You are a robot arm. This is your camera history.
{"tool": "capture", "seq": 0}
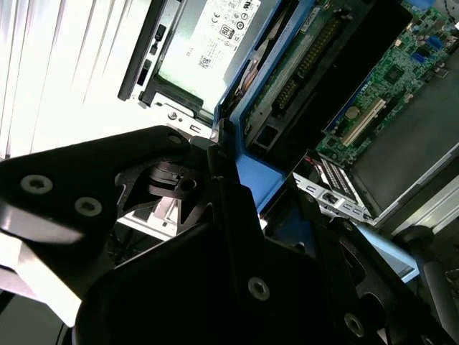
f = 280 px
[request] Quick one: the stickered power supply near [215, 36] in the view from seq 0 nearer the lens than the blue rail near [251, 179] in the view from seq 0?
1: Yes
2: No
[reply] 2: No
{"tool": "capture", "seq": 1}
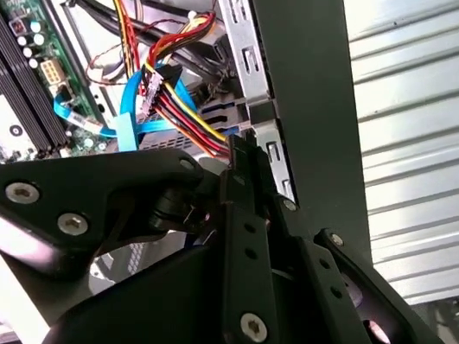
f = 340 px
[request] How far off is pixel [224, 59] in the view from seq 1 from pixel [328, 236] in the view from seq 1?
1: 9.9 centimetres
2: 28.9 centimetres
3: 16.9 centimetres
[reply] 3: 16.9 centimetres
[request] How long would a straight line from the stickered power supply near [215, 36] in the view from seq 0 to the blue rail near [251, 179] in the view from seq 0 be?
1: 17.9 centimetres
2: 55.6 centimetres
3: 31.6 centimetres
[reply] 1: 17.9 centimetres
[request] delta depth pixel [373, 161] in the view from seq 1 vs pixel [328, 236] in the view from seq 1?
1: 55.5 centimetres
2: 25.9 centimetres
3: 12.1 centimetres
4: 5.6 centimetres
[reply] 2: 25.9 centimetres
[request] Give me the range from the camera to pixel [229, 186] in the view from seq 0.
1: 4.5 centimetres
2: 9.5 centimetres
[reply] 2: 9.5 centimetres
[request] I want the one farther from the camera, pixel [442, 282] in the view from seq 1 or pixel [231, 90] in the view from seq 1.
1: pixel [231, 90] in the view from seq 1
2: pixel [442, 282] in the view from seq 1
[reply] 2: pixel [442, 282] in the view from seq 1
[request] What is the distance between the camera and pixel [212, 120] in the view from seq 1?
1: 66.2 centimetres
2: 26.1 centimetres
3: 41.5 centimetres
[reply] 2: 26.1 centimetres
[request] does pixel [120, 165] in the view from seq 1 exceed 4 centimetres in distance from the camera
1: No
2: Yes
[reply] 2: Yes
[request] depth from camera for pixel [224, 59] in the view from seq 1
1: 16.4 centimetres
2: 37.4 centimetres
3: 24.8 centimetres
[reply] 3: 24.8 centimetres
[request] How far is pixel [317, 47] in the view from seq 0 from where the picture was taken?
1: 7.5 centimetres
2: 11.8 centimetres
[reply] 2: 11.8 centimetres
